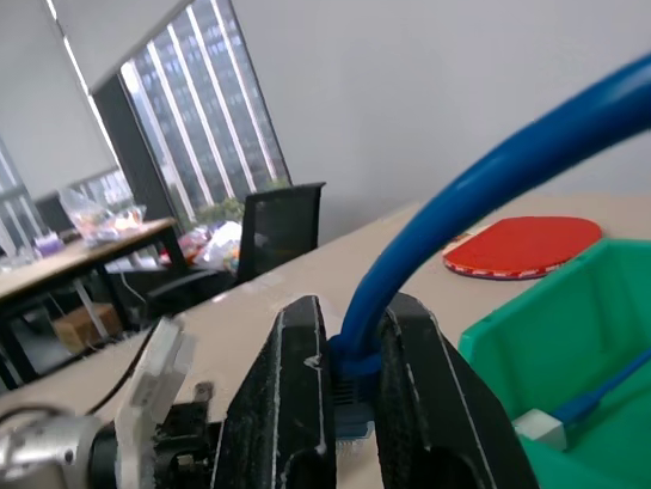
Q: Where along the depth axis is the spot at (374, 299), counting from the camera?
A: Somewhere near 72 millimeters.
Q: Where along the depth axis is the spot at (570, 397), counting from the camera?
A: Somewhere near 280 millimeters.
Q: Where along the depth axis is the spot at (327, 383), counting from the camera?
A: Somewhere near 66 millimeters.
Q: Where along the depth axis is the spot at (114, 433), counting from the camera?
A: Somewhere near 262 millimeters.
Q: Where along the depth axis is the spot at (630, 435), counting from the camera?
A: Somewhere near 257 millimeters.
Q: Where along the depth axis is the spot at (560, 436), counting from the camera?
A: Somewhere near 250 millimeters.
